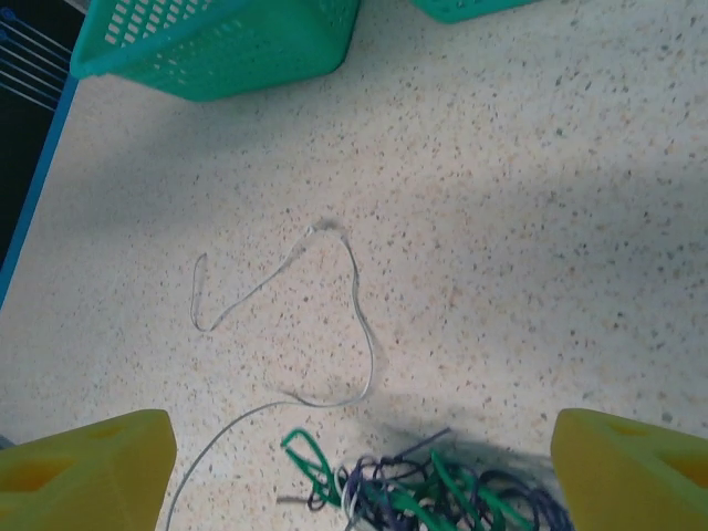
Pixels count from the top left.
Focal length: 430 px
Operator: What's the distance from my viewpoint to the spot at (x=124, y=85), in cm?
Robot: Around 57.1 centimetres.
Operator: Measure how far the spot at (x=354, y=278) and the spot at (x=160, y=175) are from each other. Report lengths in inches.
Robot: Roughly 11.3 inches in a straight line.
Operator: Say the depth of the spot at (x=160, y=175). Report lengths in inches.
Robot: The camera is 17.7 inches from the spot at (x=160, y=175).
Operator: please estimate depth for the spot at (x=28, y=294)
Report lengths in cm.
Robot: Estimated at 56.5 centimetres.
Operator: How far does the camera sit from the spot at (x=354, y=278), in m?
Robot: Its depth is about 0.276 metres.
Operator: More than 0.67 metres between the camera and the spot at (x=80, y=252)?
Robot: No.
